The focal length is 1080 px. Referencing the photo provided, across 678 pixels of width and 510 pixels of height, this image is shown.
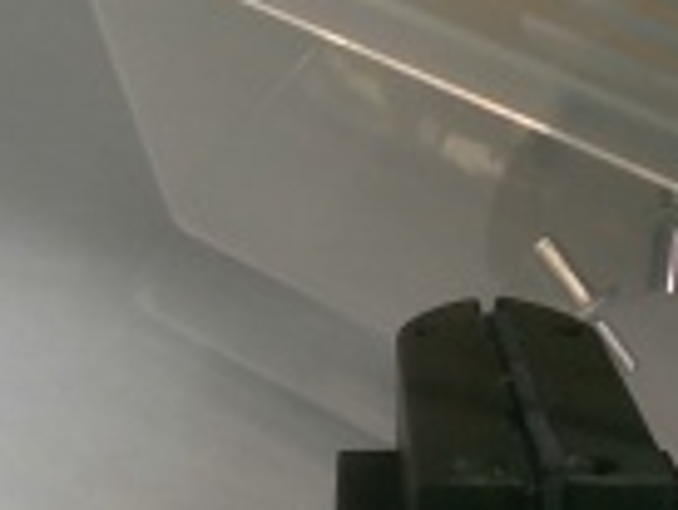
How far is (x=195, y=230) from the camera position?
17.2 cm

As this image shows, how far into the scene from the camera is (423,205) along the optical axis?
0.172 m

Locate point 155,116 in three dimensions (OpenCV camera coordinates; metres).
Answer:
(-0.030, -0.023, 0.184)

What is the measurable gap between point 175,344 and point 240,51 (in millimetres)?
57

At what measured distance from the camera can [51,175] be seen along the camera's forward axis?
17.9 cm

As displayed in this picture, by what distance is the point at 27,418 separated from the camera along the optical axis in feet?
0.514

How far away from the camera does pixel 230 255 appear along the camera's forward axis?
169mm

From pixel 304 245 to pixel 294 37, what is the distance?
42 mm

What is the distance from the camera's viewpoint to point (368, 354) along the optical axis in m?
0.159

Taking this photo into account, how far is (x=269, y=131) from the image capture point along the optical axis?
7.12 inches

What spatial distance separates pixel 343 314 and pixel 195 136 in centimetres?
4.2

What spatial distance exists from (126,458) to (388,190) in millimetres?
58

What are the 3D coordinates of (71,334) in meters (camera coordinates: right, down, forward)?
(-0.040, 0.012, 0.163)

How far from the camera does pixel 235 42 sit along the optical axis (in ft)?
0.629

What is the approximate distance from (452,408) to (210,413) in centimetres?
7.2

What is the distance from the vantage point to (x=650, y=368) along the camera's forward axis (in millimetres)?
156

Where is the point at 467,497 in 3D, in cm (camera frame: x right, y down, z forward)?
(1.0, 1.8, 7.8)
